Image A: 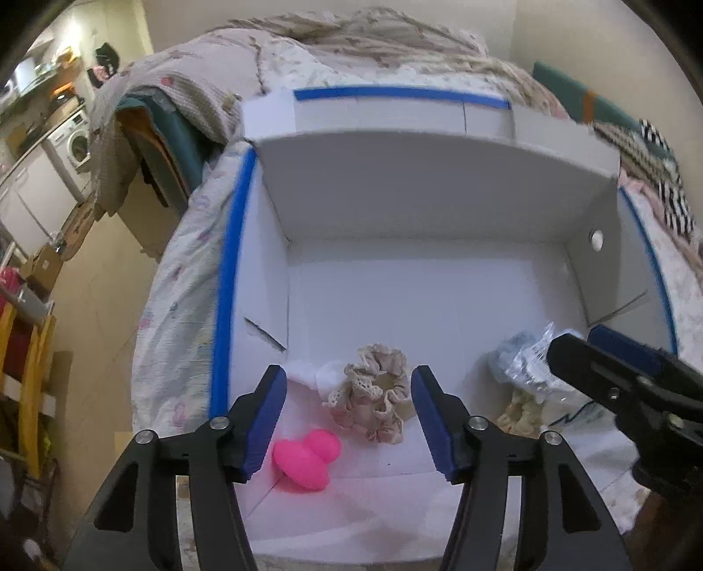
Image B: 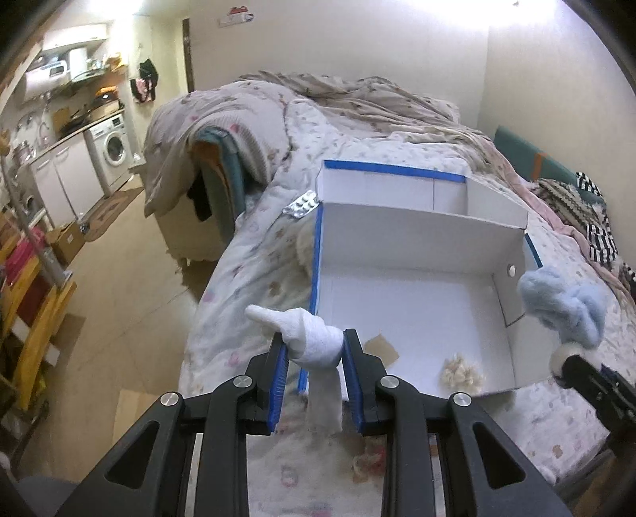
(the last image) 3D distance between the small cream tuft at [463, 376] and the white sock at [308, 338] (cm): 26.5
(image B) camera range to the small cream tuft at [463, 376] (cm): 25.0
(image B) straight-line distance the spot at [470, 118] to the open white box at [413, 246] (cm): 178.1
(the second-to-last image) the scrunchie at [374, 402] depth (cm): 16.5
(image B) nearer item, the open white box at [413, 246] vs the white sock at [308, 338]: white sock
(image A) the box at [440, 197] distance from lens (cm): 20.1
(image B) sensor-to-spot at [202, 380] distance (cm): 27.9
